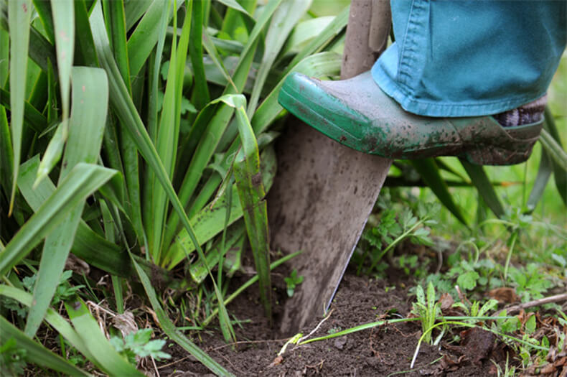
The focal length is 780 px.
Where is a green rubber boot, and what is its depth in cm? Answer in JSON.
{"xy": [401, 127], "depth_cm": 84.3}
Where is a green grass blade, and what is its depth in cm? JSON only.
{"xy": [75, 155], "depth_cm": 71.4}
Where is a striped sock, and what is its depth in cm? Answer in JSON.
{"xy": [523, 113], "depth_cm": 88.4}
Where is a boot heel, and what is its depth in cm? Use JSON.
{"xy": [497, 156], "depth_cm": 91.0}
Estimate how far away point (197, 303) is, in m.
0.893
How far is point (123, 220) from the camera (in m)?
0.831
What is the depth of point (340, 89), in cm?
84.8
